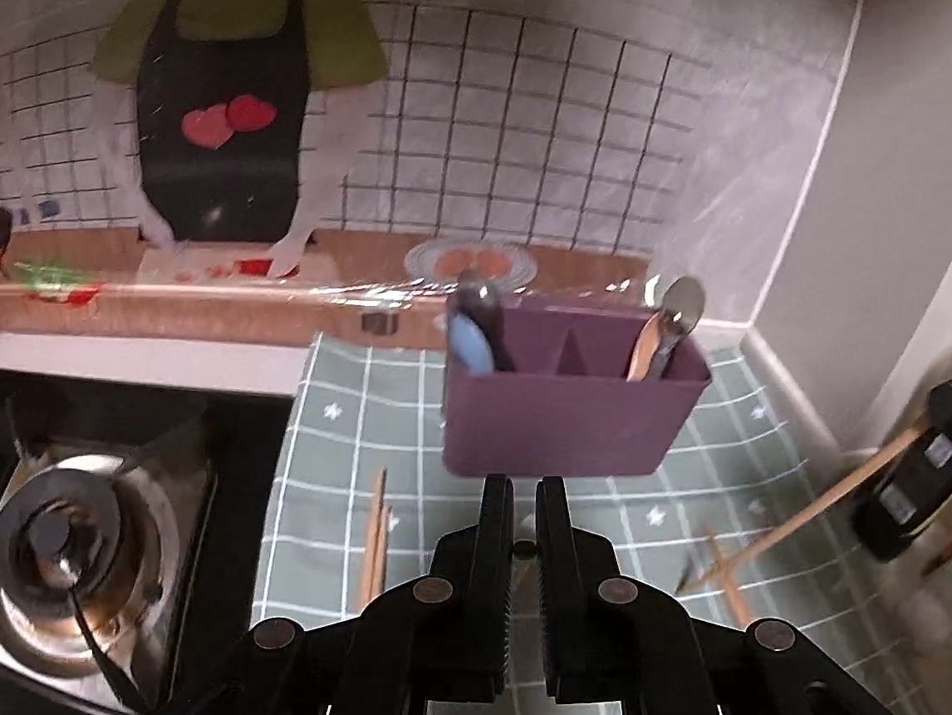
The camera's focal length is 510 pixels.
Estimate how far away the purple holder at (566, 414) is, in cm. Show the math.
Physical size ≈ 18.4 cm
Opposite edges: (444, 387), (706, 387)
Size in pixels = 706 - 444 = 262 px
Distance from the camera = focal length × physical size / size in pixels = 510 × 18.4 / 262 = 35.8 cm
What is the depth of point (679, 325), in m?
0.387
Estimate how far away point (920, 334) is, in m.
0.312
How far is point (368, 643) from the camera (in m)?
0.065
